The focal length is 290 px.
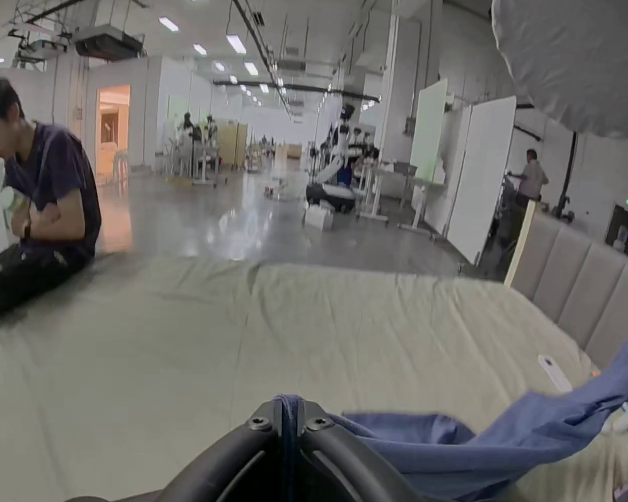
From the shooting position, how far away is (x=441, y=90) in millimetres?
3352

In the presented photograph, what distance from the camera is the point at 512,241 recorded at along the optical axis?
3897 millimetres

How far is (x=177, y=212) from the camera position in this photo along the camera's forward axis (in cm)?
335.3

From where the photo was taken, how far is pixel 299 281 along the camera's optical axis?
87.0 cm

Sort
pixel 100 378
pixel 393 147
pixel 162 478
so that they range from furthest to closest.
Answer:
pixel 393 147 → pixel 100 378 → pixel 162 478

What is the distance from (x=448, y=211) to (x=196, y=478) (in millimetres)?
3903

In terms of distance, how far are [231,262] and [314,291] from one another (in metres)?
0.308

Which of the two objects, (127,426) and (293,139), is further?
(293,139)

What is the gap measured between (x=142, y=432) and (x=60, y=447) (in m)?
0.143

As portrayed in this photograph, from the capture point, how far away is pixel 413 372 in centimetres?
54.8

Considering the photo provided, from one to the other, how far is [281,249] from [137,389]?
7.075ft

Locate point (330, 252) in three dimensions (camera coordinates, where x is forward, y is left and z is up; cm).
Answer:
(259.8, -14.9, -1.2)

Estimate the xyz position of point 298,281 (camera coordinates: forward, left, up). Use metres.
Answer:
(0.869, 0.048, -0.092)

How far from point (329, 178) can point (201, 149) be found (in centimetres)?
298.4

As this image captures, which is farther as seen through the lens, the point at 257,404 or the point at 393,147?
the point at 393,147

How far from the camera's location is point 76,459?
0.758 feet

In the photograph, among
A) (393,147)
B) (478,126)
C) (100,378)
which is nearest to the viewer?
(100,378)

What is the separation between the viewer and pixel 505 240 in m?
4.117

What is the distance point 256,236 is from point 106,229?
5.576 ft

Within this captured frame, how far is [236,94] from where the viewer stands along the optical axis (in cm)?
632.0

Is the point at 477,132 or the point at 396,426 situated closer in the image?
the point at 396,426

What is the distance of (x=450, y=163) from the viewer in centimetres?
349.4

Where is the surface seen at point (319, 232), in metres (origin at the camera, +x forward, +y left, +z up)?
(3.137, -0.065, 0.205)
